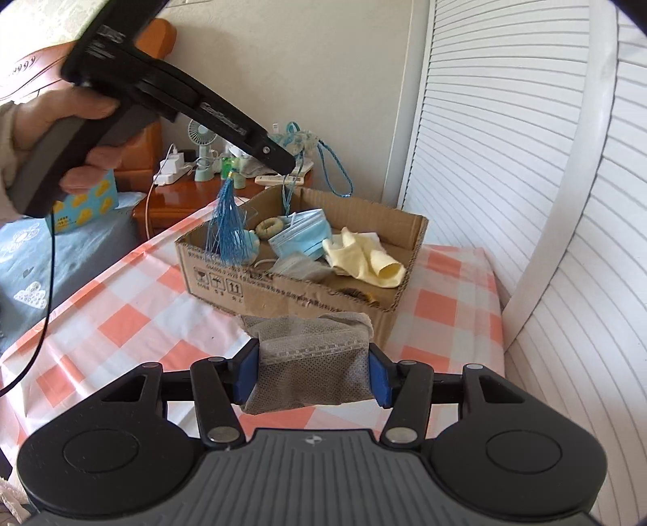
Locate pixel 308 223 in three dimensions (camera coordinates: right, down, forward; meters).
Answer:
(-0.006, -0.073, 0.405)

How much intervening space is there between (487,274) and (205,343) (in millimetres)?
438

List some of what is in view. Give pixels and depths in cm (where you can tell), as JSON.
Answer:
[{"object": "box", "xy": [307, 283], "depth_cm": 26.6}, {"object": "blue face mask", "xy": [301, 239], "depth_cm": 41.1}, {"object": "grey mesh pouch", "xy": [311, 364]}, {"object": "yellow cloth", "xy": [364, 259], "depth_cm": 38.3}, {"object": "orange-and-white tablecloth", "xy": [121, 308], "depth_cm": 33.5}, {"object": "small plush", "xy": [253, 243]}]

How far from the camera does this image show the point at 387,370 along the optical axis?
9.6 cm

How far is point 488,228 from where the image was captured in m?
0.500

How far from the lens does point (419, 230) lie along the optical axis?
0.445 m

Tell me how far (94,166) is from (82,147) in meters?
0.017

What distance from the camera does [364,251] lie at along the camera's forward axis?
0.396 meters

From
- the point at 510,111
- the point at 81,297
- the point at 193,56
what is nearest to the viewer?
the point at 81,297

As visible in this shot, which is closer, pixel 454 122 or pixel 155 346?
pixel 155 346

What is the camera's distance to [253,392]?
4.69 inches

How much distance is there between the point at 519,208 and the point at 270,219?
409 millimetres

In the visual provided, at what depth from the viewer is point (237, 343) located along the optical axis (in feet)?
1.021

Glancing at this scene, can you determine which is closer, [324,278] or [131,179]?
[324,278]

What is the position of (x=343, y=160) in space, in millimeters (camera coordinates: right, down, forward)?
(110, -417, 1021)

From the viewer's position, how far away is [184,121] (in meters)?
0.903

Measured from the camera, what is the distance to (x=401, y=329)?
338mm

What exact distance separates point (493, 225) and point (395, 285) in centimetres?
28.4
